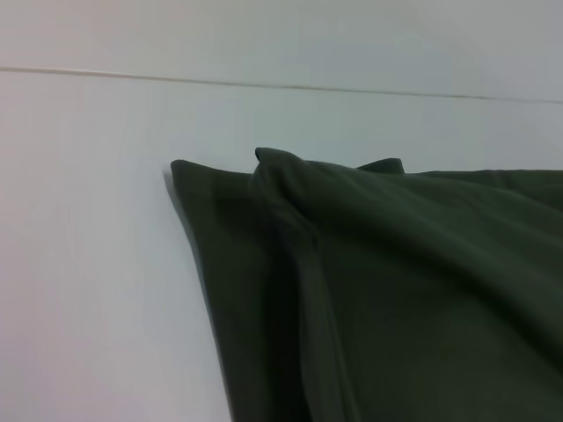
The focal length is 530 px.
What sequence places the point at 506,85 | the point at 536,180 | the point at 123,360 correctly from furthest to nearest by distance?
the point at 506,85 → the point at 536,180 → the point at 123,360

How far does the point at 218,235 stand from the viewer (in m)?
0.260

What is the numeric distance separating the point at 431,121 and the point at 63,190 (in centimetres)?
26.5

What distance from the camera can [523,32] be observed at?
578 millimetres

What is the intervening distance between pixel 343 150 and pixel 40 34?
198 mm

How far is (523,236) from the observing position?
1.087 ft

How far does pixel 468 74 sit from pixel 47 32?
0.337 m

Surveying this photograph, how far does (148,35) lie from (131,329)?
0.220 m

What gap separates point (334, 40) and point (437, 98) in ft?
0.311

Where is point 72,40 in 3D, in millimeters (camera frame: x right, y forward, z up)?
(-124, 332, 107)

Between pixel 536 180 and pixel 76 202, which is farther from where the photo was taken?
pixel 536 180

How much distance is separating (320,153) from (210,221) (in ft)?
0.329

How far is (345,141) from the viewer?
0.349 metres

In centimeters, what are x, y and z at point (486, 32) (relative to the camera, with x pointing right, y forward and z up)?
(21.2, 54.6, 18.4)

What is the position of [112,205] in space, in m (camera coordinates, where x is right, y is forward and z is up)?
(-0.078, 0.258, 0.004)

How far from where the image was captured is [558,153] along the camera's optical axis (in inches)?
16.62

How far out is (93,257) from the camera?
0.236 metres

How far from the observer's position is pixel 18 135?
0.883ft

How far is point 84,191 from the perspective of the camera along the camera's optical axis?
0.847ft

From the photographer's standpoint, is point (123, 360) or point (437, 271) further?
point (437, 271)

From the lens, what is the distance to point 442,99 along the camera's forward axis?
42.5 cm

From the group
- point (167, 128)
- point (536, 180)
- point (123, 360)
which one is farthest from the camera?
point (536, 180)

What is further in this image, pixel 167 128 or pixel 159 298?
pixel 167 128
